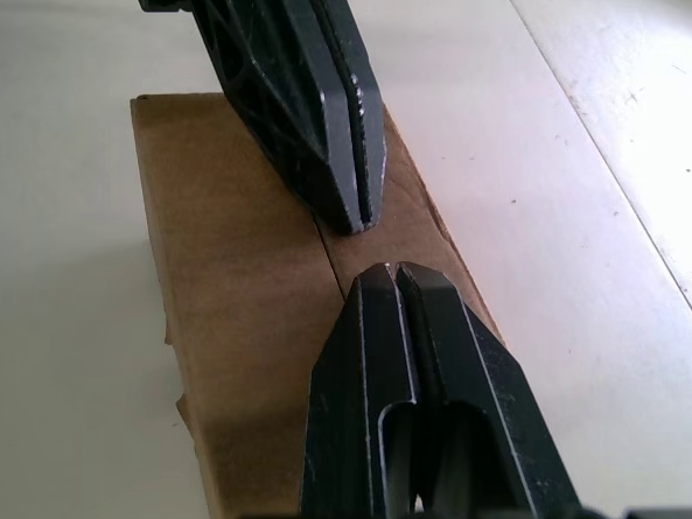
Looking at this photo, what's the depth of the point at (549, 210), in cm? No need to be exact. The point at (549, 210) has a depth from the camera of 21 centimetres.
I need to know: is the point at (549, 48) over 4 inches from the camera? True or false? true
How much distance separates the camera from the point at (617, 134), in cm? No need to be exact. Looking through the camera, the point at (617, 134) is about 25 centimetres away.
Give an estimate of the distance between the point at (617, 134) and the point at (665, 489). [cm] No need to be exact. From the point at (617, 134) to the point at (665, 489) it is 18 centimetres.
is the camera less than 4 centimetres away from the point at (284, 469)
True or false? false
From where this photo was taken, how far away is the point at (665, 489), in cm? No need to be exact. Along the camera's viewing axis, the point at (665, 489) is 16 centimetres out.
